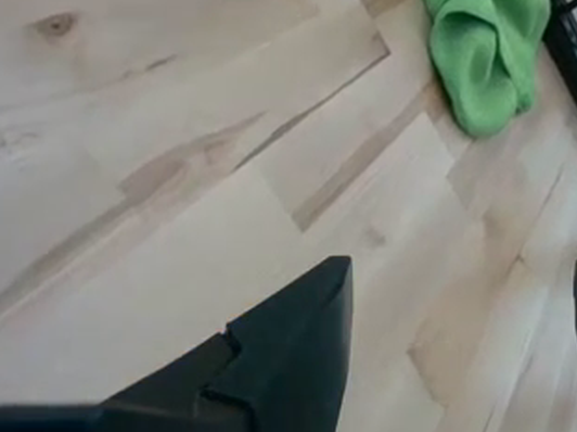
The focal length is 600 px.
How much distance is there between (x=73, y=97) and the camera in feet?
0.773

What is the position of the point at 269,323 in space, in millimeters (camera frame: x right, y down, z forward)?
(-2, 14, 81)

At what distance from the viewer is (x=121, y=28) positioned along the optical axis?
25.6cm

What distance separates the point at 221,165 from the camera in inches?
10.68

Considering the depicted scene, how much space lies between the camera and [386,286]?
0.322 m

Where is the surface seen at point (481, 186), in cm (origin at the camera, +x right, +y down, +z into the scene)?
(14.0, -2.1, 42.0)

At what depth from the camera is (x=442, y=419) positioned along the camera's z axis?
1.062ft

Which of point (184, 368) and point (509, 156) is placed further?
point (509, 156)

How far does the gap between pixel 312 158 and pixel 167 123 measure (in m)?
0.080

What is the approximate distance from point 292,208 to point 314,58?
0.307 ft

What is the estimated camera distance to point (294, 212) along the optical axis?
0.292 meters

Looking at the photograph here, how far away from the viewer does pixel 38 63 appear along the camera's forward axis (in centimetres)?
23.0

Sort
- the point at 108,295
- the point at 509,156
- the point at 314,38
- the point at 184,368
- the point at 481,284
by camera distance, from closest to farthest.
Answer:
the point at 184,368, the point at 108,295, the point at 314,38, the point at 481,284, the point at 509,156

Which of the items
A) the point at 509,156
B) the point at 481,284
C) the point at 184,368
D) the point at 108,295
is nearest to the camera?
the point at 184,368

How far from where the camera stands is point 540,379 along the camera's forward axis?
404 mm

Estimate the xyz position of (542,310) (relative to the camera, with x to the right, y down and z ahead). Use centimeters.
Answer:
(19.1, 7.2, 43.1)

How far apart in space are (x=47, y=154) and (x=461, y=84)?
0.284 meters

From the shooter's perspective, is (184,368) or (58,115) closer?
(184,368)

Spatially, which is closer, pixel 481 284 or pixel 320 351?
pixel 320 351

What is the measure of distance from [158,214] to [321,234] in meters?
0.086

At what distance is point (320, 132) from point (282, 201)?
0.167 feet

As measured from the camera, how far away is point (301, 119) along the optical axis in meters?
0.312

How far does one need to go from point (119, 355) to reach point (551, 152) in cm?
44.0
